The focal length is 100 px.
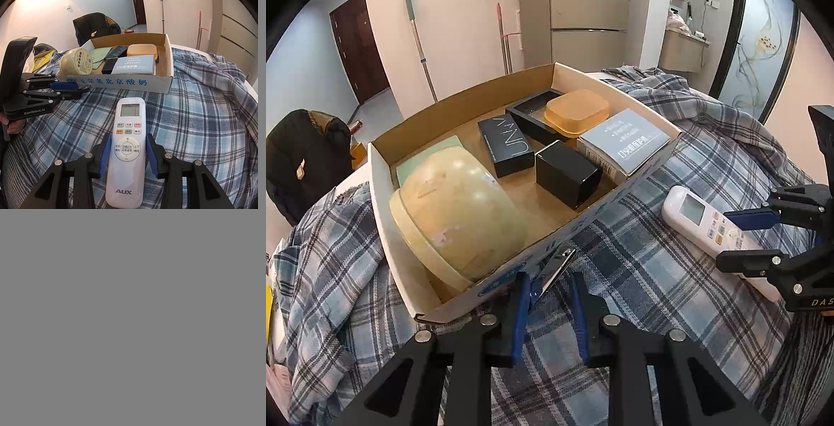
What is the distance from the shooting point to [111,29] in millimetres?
1094

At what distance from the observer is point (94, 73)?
224 millimetres

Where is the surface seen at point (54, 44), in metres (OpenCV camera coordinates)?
(-1.209, -1.023, 1.170)

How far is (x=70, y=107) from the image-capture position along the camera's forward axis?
0.573 feet

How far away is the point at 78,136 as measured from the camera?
0.460ft

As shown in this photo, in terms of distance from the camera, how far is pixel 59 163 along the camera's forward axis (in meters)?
0.06

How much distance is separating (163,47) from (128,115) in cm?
22.5

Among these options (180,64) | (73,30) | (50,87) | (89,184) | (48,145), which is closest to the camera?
(89,184)

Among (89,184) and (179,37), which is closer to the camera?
(89,184)

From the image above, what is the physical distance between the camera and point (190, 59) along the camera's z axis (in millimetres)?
197

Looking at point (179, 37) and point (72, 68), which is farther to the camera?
point (179, 37)

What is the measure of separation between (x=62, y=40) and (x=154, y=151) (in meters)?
2.04

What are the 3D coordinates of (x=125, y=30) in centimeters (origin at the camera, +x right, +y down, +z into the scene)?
(-8.5, -227.8, 258.8)

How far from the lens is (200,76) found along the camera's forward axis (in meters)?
0.17

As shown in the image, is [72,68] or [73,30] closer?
[72,68]

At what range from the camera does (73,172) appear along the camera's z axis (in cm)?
5.9

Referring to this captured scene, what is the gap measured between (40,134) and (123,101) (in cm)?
18.6

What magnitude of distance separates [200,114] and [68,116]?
223 mm

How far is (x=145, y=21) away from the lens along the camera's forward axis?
3030 millimetres

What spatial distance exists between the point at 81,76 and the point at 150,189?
0.20 meters

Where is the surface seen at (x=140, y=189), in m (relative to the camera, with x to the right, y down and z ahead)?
(0.012, 0.085, 0.078)

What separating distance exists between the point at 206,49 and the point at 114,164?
1693 millimetres

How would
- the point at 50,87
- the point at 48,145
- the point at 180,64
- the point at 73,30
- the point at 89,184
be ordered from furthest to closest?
the point at 73,30
the point at 180,64
the point at 50,87
the point at 48,145
the point at 89,184
